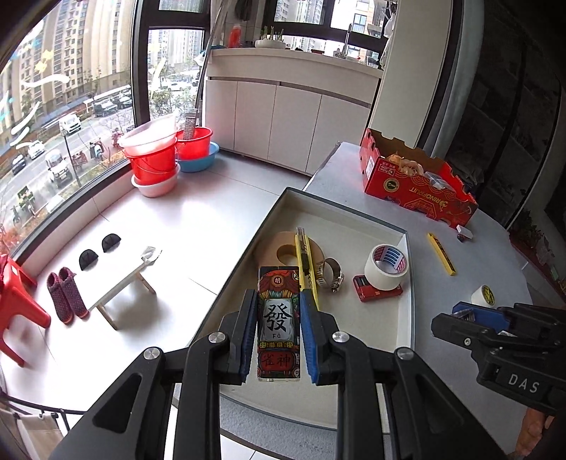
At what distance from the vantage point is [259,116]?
1249mm

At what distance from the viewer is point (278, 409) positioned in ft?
0.501

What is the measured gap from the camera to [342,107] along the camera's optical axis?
1.000 m

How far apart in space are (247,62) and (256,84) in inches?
6.92

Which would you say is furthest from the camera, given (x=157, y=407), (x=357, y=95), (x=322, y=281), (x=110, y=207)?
(x=110, y=207)

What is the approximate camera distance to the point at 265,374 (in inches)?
3.93

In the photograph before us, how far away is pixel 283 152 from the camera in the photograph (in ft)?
4.479

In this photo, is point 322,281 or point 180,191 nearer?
point 322,281

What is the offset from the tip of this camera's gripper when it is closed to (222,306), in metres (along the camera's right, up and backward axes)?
(-0.053, -0.028, -0.069)

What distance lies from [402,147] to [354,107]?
639mm

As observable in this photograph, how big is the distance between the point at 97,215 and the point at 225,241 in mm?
895

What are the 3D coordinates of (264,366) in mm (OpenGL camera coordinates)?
(-7, -66, -101)

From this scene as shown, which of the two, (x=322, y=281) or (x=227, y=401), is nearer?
(x=227, y=401)

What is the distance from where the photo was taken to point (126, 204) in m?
1.091

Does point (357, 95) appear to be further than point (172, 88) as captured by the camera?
No

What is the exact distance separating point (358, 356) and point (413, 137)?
114.1 centimetres

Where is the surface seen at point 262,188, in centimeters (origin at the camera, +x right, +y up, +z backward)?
(-9.6, 33.2, -132.8)

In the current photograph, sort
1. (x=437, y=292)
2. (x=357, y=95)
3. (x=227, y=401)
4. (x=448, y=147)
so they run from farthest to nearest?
1. (x=357, y=95)
2. (x=448, y=147)
3. (x=437, y=292)
4. (x=227, y=401)

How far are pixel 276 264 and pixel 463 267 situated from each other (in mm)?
382

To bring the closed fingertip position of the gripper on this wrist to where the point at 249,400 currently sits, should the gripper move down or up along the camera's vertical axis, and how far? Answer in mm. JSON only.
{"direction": "down", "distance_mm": 107}

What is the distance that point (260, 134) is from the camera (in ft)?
4.400

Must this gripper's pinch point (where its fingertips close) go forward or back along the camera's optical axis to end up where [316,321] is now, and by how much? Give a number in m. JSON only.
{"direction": "back", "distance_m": 0.042}

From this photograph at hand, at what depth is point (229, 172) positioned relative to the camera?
141.9 centimetres

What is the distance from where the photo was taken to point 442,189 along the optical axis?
35.4 centimetres

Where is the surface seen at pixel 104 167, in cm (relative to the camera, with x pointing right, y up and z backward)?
(-111.4, 47.5, -101.2)

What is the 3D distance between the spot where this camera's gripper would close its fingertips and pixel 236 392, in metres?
0.111

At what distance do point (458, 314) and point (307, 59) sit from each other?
130.4cm
